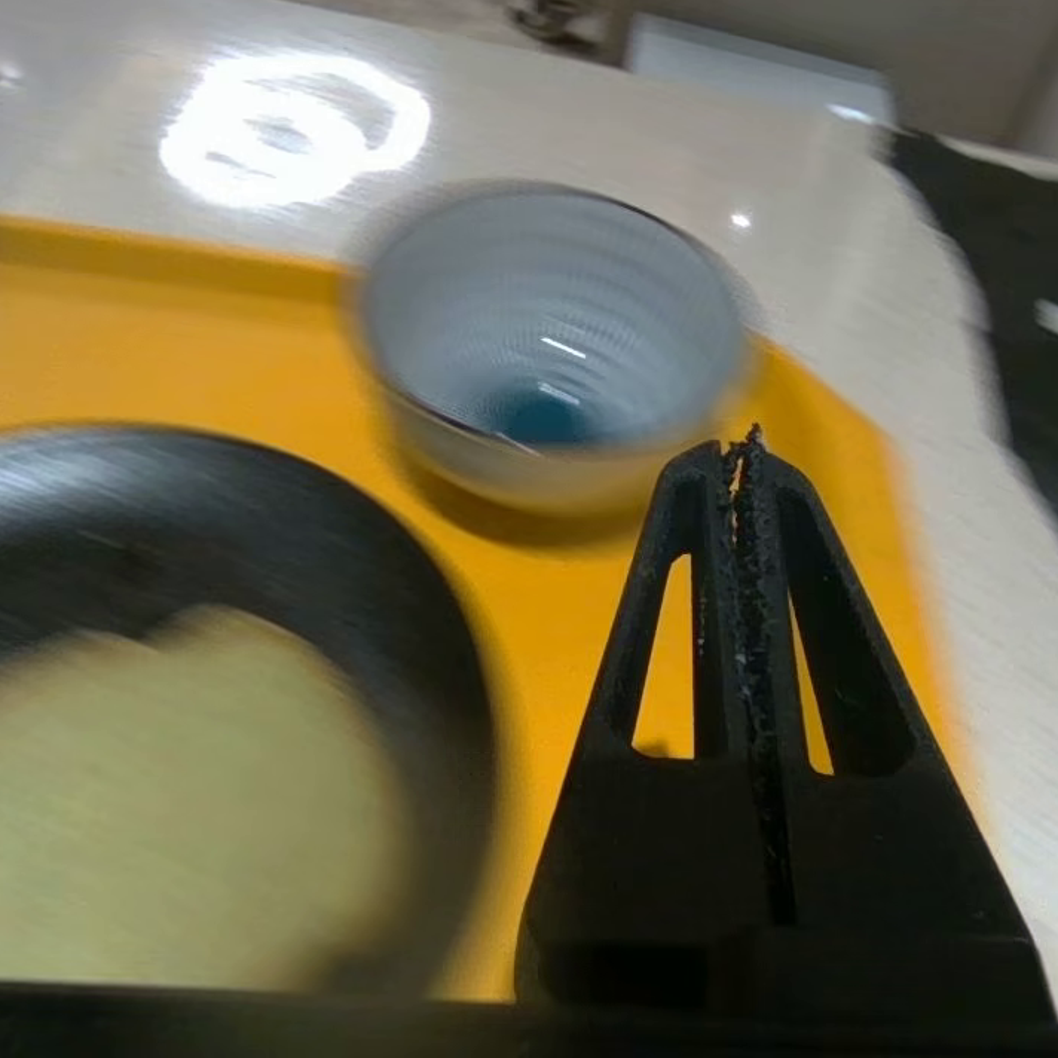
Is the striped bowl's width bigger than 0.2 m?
nope
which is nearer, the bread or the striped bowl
the bread
